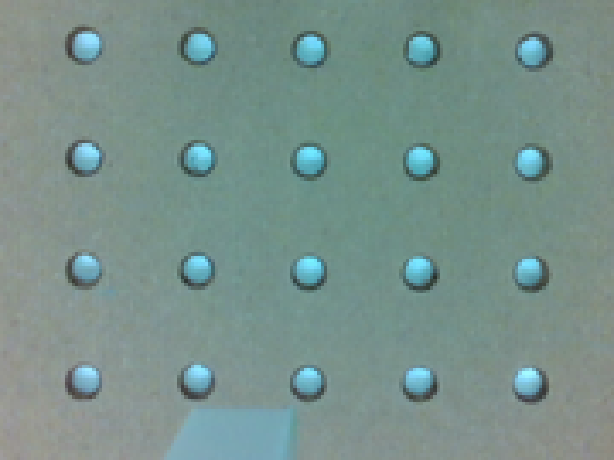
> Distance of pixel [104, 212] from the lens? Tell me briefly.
Roughly 0.238 m from the viewpoint.
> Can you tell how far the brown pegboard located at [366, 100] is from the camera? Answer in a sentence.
Its depth is about 0.235 m.
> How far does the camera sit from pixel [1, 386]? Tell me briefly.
About 0.242 m.
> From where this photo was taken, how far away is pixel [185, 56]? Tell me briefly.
Around 0.236 m.
